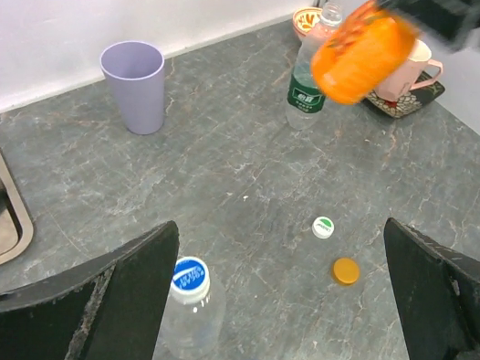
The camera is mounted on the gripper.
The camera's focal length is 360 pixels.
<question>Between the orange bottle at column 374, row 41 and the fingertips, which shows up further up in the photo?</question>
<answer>the orange bottle at column 374, row 41</answer>
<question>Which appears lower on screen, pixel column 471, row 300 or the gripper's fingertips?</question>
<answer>pixel column 471, row 300</answer>
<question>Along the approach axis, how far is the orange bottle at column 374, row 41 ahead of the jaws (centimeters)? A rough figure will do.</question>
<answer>19</answer>
